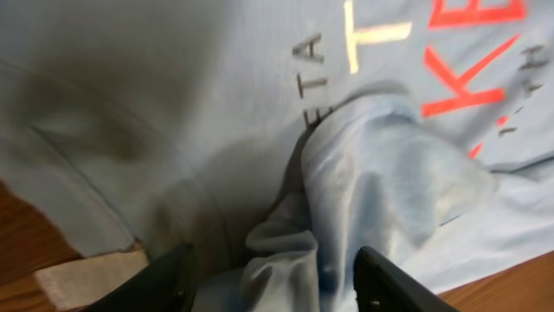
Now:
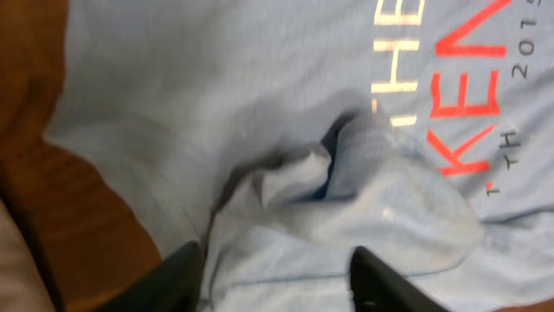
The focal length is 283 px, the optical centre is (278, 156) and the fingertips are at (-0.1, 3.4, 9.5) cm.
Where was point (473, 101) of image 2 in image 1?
[490, 2]
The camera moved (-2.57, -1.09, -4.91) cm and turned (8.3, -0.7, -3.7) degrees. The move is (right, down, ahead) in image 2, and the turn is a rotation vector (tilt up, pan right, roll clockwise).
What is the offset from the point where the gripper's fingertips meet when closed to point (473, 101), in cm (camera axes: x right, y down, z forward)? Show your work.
Match in image 1: (490, 2)
Lens distortion: small
Corrected for the turn = (490, 2) rotated by (-8.3, 0.7, 3.7) degrees = (490, 63)
Parallax in y = 63 - 101 = -38 px
Pixels from centre = 63 - 156 = -93 px
Depth = (focal length * move down - pixels from centre * move ahead) / parallax = (283 * (-1.09) - (-93) * (-4.91)) / (-38) = (-308.47 - 456.63) / (-38) = -765.1 / (-38) = 20.1 cm
Right of the camera: about 14.1 cm
Down from the camera: about -4.0 cm
From the fingertips = (right, down, depth) - fingertips = (14.1, -4.0, 20.1) - (-0.1, 3.4, 9.5) = (14.2, -7.4, 10.6) cm
Between the fingers? no
